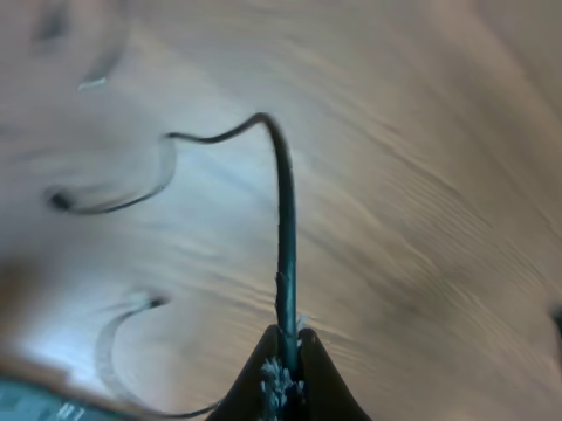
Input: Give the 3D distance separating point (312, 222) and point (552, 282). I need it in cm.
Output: I'd say 55.5 cm.
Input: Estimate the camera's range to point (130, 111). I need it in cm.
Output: It's about 40.9 cm away.
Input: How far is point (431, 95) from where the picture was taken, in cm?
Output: It's roughly 56.3 cm from the lens.
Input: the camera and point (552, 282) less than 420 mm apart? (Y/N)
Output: N
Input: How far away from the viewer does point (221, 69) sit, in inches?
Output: Point (221, 69) sits about 17.4 in away.
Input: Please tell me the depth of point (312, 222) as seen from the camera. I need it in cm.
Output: The camera is 50.7 cm from point (312, 222).
